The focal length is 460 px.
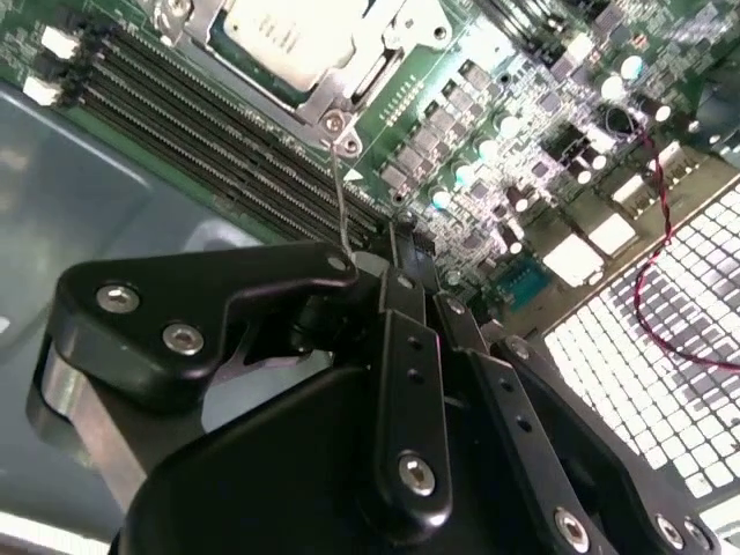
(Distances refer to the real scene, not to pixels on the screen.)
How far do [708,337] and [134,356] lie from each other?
0.555ft

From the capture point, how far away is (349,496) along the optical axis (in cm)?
6.6

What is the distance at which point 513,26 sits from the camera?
171 millimetres

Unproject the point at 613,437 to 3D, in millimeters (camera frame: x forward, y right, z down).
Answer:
(98, 53, 35)

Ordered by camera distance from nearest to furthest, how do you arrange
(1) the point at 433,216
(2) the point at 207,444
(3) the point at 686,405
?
(2) the point at 207,444
(3) the point at 686,405
(1) the point at 433,216

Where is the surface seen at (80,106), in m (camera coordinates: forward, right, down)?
(0.182, -0.115, -0.067)

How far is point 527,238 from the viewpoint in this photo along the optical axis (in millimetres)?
216

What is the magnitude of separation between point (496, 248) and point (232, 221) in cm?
12.8

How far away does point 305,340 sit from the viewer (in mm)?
111

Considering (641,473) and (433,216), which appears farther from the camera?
(433,216)

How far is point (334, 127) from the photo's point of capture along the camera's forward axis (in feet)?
0.614

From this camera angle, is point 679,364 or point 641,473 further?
point 679,364

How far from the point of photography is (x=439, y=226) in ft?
0.718

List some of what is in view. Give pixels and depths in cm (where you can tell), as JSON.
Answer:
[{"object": "thin wire locking lever", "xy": [340, 191]}, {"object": "cpu cover", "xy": [354, 80], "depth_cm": 17.7}]

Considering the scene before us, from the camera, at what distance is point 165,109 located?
18.5 centimetres

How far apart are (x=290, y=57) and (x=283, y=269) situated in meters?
0.107

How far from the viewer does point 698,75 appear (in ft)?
0.604
